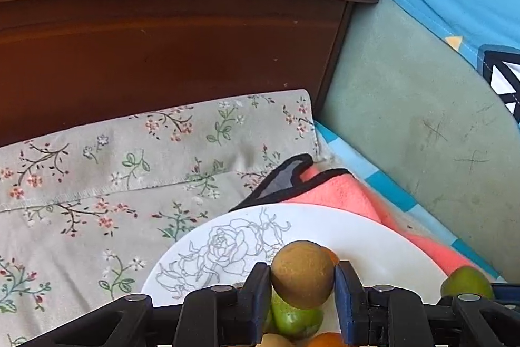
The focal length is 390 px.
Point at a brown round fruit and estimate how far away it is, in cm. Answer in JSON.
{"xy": [302, 274], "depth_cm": 13.8}
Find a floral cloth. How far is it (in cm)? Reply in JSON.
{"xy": [41, 202], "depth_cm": 24.7}
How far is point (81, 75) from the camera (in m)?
0.263
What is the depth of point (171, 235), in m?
0.264
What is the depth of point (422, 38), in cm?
35.5
